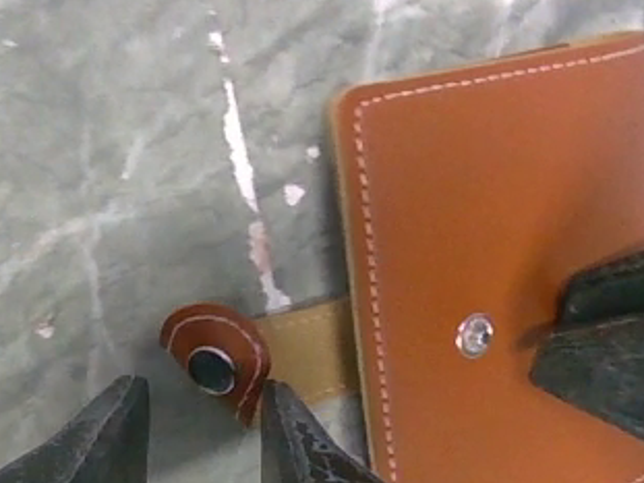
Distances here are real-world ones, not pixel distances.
The distance of the point at (411, 7) from the point at (239, 262) is about 6.0 cm.
Looking through the camera, the point at (512, 63) is about 15.8 cm away.
Between the point at (239, 262) and the point at (607, 17), the one more in the foreground is the point at (239, 262).
distance from the point at (350, 197) to the point at (607, 17) is roughly 8.1 cm
The actual distance between the point at (500, 258) and the point at (512, 63) is close to 3.6 cm.
Measured from the camera, the point at (500, 258) is 16.2 cm away.
